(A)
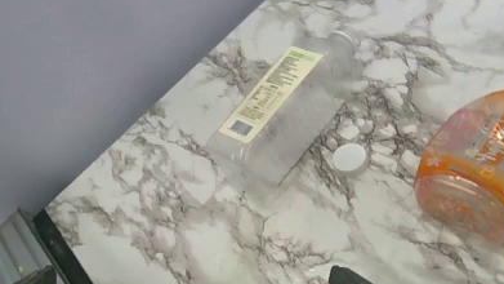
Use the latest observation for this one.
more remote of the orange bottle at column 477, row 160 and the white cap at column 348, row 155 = the white cap
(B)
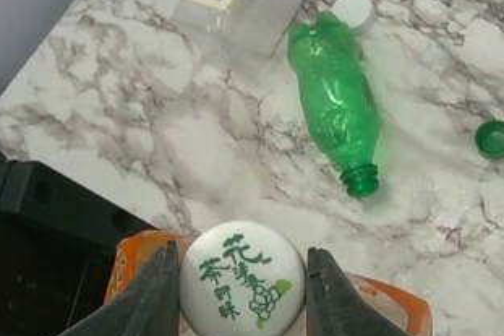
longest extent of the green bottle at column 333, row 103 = 15.3 cm
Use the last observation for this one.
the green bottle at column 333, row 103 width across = 5.7 cm
